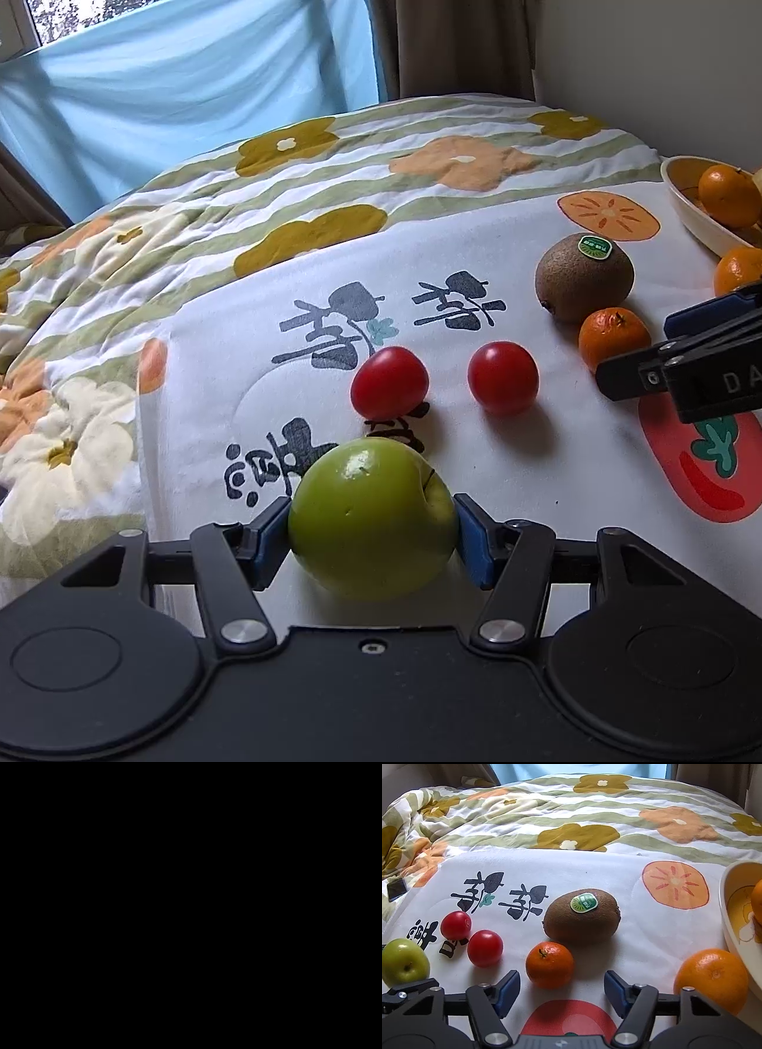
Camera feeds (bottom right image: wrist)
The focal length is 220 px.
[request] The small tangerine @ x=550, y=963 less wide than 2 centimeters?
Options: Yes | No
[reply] No
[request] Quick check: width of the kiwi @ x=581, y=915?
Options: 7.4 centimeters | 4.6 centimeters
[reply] 4.6 centimeters
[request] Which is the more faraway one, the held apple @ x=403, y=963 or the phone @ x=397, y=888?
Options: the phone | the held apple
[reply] the phone
